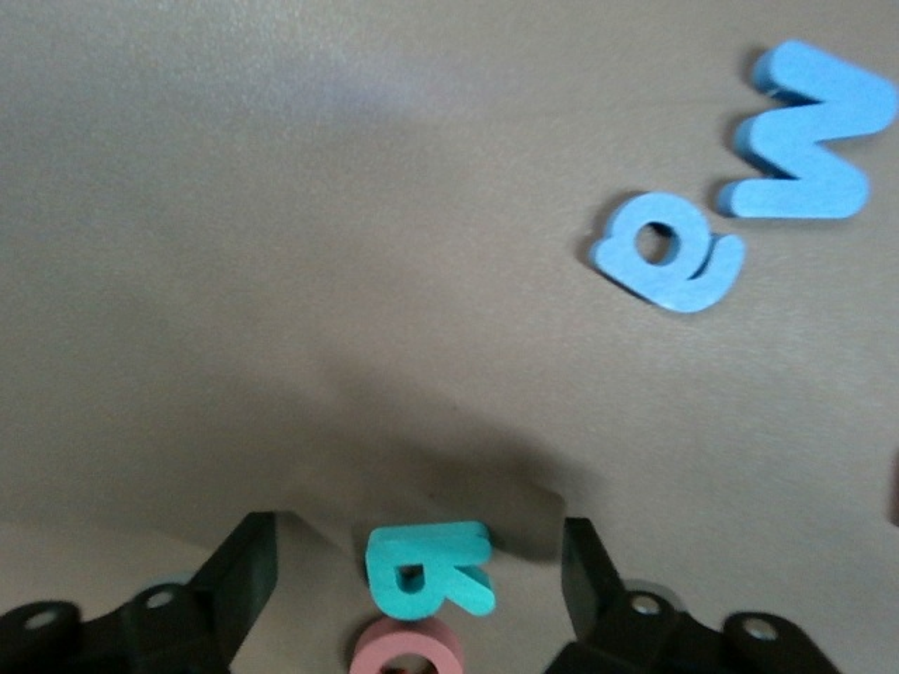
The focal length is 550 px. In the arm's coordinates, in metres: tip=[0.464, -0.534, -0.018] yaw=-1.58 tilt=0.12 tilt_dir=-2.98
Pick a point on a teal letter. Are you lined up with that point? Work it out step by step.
Teal letter: pixel (420, 569)
Where the gripper would land: (419, 548)
Gap right in the picture ≈ 0.001 m
Gap up in the picture ≈ 0.002 m
Picture right, in the arm's axes = (cos(yaw), sin(yaw)) = (cos(-1.58), sin(-1.58)) = (-0.009, -1.000)
Picture up, in the arm's axes = (-sin(yaw), cos(yaw)) = (1.000, -0.009)
Move = gap right × picture right + gap up × picture up = 0.001 × (-0.009, -1.000) + 0.002 × (1.000, -0.009) = (0.002, -0.001) m
Goal = tip + move = (0.464, -0.534) + (0.002, -0.001) = (0.466, -0.535) m
Distance to move = √(0.002² + (-0.001)²) = 0.002 m
Lined up (within 0.02 m)? 0.002 < 0.02, so yes
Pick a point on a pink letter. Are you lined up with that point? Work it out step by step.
Pink letter: pixel (409, 646)
Where the gripper would land: (419, 548)
Gap right in the picture ≈ -0.003 m
Gap up in the picture ≈ -0.020 m
Picture right, in the arm's axes = (cos(yaw), sin(yaw)) = (cos(-1.58), sin(-1.58)) = (-0.009, -1.000)
Picture up, in the arm's axes = (-sin(yaw), cos(yaw)) = (1.000, -0.009)
Move = gap right × picture right + gap up × picture up = -0.003 × (-0.009, -1.000) + (-0.020) × (1.000, -0.009) = (-0.020, 0.003) m
Goal = tip + move = (0.464, -0.534) + (-0.020, 0.003) = (0.444, -0.531) m
Distance to move = √((-0.020)² + 0.003²) = 0.02022 m
Lined up (within 0.02 m)? 0.02022 ≥ 0.02, so no
